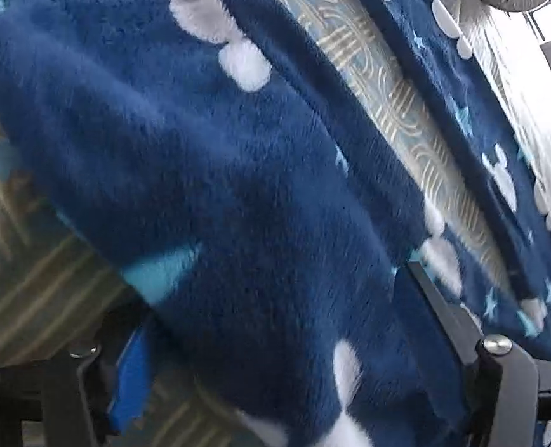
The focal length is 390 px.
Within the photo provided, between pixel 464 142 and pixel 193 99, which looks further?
pixel 464 142

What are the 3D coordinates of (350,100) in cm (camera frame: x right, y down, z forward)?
(3.9, -6.4, 19.5)

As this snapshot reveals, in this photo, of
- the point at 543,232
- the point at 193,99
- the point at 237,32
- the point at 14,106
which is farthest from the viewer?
the point at 543,232

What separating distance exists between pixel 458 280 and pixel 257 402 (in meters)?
0.184

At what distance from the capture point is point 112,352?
75mm

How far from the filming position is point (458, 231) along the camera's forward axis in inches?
11.52

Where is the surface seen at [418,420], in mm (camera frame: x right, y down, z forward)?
(66, 97, 162)

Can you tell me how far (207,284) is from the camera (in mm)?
95

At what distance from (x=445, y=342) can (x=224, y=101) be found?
106 millimetres

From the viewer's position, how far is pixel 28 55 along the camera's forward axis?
0.250 ft

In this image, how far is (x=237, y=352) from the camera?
0.320 ft

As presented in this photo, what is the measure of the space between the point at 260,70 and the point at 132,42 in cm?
5.9

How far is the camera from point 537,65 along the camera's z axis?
0.850 meters

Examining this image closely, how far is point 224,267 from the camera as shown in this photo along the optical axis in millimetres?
98

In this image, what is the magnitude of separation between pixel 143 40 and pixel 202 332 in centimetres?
9.8

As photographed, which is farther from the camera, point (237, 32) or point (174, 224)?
point (237, 32)

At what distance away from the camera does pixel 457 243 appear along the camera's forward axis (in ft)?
0.795
